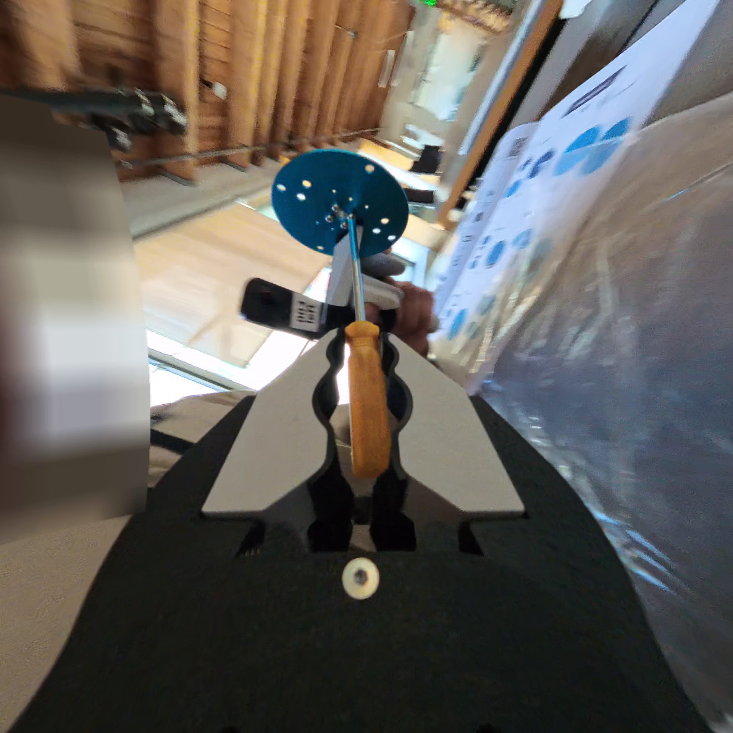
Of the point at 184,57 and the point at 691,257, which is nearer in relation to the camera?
the point at 691,257

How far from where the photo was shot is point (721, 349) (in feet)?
0.31

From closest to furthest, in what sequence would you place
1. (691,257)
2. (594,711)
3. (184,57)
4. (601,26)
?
(594,711) < (691,257) < (601,26) < (184,57)

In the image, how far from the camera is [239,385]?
6.924ft

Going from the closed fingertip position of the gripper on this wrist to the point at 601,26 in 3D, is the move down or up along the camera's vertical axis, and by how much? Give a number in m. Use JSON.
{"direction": "up", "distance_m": 0.315}

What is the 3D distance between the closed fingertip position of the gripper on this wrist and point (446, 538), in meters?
0.11

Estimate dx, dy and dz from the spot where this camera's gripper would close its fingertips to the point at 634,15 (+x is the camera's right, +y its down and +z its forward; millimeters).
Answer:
(213, -262, 91)

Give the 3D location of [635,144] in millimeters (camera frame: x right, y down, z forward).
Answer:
(155, -127, 177)

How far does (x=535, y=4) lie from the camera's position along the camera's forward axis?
2.652ft

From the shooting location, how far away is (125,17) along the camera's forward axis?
2386 mm

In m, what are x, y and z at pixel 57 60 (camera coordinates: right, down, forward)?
(-1.897, -1.876, 1.888)

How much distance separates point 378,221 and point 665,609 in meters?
0.20

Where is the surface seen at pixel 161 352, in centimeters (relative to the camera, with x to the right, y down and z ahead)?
(-136.7, -9.3, 204.8)

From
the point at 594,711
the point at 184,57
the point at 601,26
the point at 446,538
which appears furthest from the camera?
the point at 184,57

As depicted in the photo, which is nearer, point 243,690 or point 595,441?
point 243,690

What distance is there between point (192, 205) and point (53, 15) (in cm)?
142.9

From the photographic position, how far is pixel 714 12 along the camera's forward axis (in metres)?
0.16

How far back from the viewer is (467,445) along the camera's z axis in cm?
7.8

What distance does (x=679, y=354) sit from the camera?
0.350 feet

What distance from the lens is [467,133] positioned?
1170 mm

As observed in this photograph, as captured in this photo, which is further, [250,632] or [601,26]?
[601,26]

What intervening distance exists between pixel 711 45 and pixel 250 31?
4950 mm

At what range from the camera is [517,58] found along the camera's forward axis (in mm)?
738

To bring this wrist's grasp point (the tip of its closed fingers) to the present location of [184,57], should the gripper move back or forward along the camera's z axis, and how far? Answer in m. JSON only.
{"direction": "forward", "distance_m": 2.530}

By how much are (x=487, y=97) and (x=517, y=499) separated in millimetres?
1379

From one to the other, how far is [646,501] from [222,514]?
0.12 metres

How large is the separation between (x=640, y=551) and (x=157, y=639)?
12.6cm
